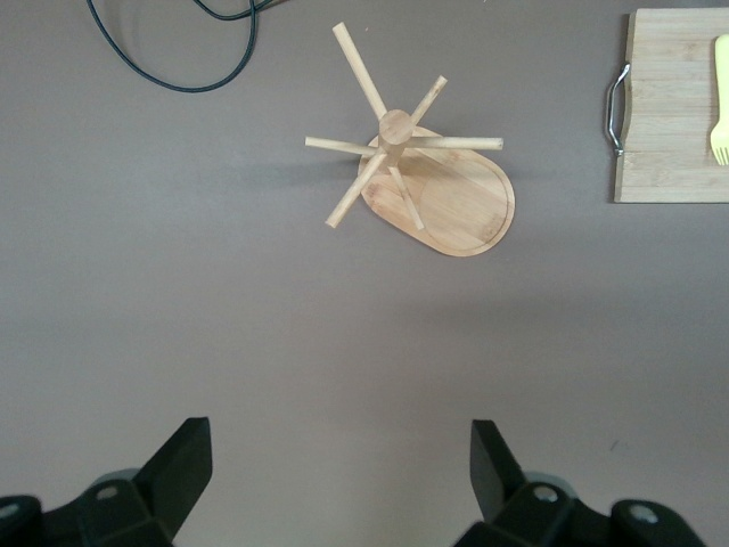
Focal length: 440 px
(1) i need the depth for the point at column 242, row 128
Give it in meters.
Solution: ~0.591 m
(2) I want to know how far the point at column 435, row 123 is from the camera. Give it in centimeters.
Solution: ~58.8 cm
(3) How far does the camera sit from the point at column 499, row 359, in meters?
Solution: ~0.635 m
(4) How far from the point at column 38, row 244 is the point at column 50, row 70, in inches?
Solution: ~9.3 in
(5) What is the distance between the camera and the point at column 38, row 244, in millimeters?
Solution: ~616 mm
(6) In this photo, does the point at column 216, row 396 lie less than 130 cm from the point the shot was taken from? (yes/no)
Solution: yes
